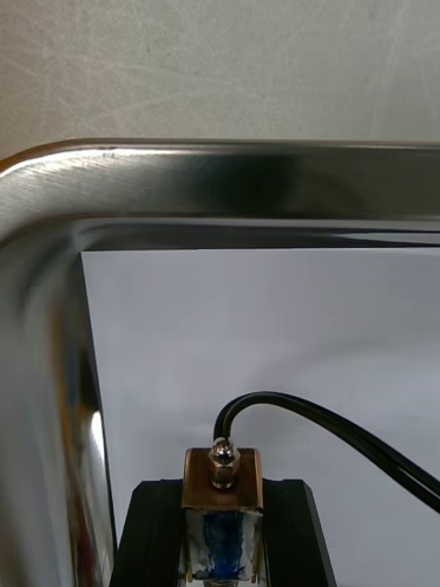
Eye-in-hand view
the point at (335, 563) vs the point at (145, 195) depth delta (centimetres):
6
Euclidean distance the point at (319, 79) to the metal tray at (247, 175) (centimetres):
4
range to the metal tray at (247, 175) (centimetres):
7
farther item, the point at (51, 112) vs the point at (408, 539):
point at (408, 539)
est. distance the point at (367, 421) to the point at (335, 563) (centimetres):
5
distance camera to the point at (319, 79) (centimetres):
10
